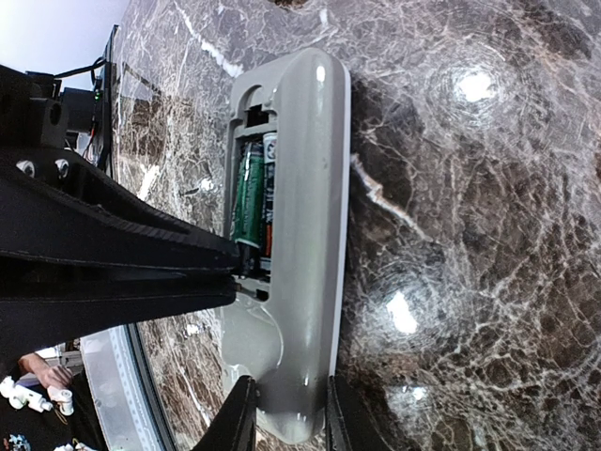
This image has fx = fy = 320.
- Find the real distance, not the image one, between pixel (480, 378) and pixel (78, 161). Answer in mm. A rough figure will do. Reply in plain English.
- Between pixel (480, 378) and pixel (78, 161), the distance is 138 millimetres.
- Please report the distance between the lens and pixel (480, 378). Answer in mm. A rough figure will do. Reply in plain English.
- The z-distance from the camera to pixel (480, 378) is 66 millimetres.
- Depth-wise, pixel (77, 206) or pixel (95, 170): which comes first? Reply in plain English.
- In the comparison between pixel (77, 206) and pixel (95, 170), the closer to the camera is pixel (77, 206).
- Does the gap between the lens and pixel (340, 412) exceed 40 millimetres?
- Yes
- Is pixel (192, 40) nearer to the camera than pixel (78, 161), or the other way round? Reply in plain English.
- Of pixel (192, 40) and pixel (78, 161), the one nearer the lens is pixel (78, 161).
- Report the point-to-point distance between pixel (161, 248) and pixel (192, 40). Answer in mm. A rough figure will do. Reply in plain English.
- The direct distance between pixel (161, 248) and pixel (192, 40) works out to 176 millimetres.
- Under 50 millimetres from the camera, pixel (161, 248)?
- No
- So how far is pixel (95, 170) from pixel (77, 206) in mm? A rough figure will do. Reply in plain English.
- Going straight from pixel (95, 170) to pixel (77, 206) covers 41 millimetres.
